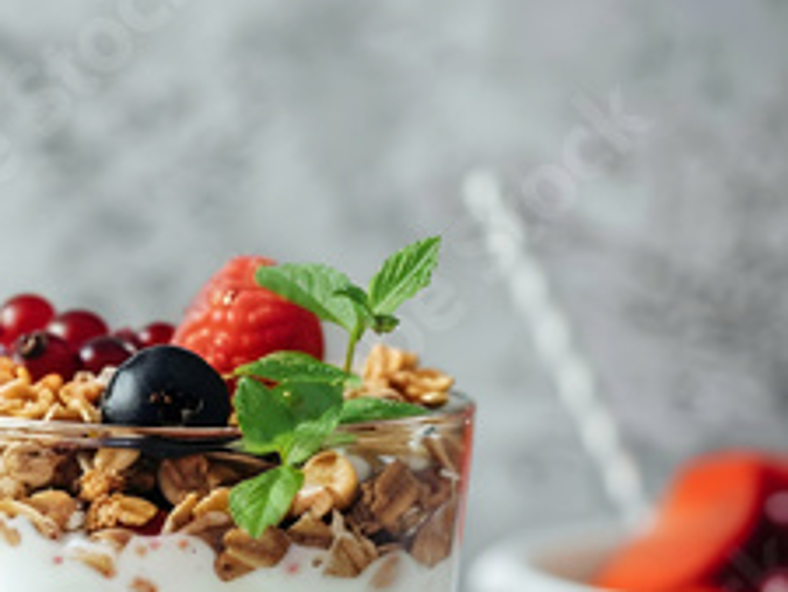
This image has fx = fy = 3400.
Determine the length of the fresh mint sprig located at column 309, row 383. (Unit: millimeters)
53 mm

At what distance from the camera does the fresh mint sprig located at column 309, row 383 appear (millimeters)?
535 mm

